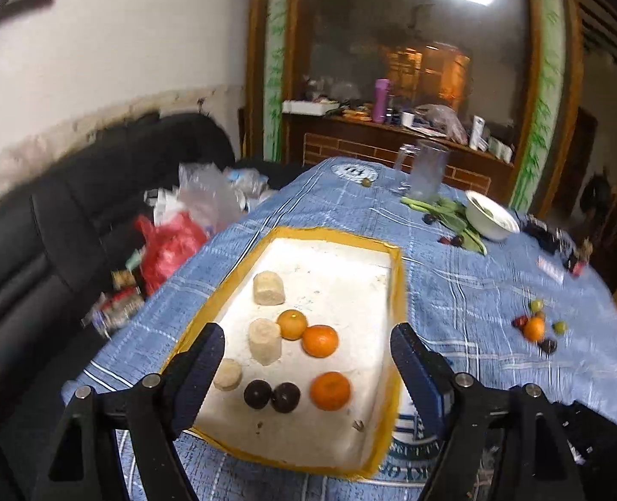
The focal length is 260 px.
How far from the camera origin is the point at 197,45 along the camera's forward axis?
3.390 ft

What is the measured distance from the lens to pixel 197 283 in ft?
1.017

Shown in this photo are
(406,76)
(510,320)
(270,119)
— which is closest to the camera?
(510,320)

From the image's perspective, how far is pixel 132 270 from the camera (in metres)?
0.686

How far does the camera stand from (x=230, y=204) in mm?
766

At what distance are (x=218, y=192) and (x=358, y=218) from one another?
1.454 feet

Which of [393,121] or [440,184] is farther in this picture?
[393,121]

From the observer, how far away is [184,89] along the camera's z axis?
1.108 metres

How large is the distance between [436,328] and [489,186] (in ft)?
3.675

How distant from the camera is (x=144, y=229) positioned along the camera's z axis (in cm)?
58.1

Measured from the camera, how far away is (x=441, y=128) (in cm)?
104.8

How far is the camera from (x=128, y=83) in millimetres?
788

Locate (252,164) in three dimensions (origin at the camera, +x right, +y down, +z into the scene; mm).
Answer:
(-292, -454, 1315)

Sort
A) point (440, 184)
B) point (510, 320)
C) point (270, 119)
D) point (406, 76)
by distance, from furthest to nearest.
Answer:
point (270, 119) > point (406, 76) > point (440, 184) > point (510, 320)

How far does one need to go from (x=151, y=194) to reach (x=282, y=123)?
31.90 inches

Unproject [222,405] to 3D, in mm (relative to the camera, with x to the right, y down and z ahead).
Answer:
(-77, 138, 196)

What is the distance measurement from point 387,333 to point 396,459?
0.143m

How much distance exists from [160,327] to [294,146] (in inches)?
50.97

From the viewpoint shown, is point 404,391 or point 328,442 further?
point 404,391

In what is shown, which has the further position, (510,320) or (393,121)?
(393,121)

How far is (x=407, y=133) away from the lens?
1055 millimetres

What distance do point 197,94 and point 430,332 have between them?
155.4 cm

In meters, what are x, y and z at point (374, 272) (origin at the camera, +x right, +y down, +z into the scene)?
(0.093, 0.030, 0.365)
